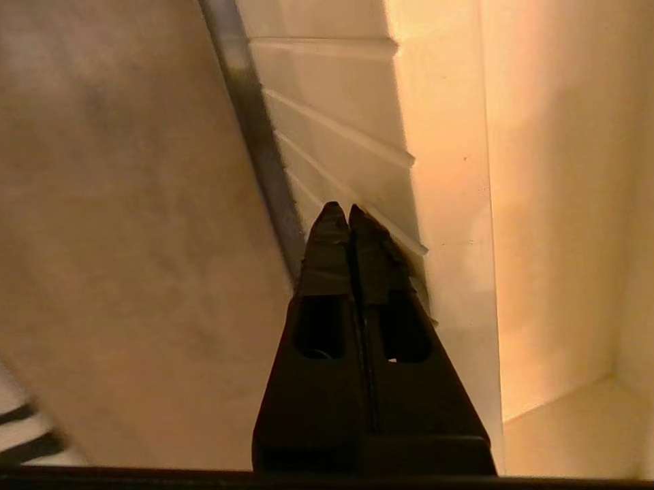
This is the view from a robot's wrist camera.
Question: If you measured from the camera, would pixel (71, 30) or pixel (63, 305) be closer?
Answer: Pixel (71, 30) is nearer.

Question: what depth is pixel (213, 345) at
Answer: The depth is 58.8 cm.

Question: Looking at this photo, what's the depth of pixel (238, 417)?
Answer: That's 64.9 cm.

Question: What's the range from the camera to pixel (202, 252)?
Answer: Around 53.3 cm.

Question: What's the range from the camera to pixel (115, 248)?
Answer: It's 49.4 cm away.

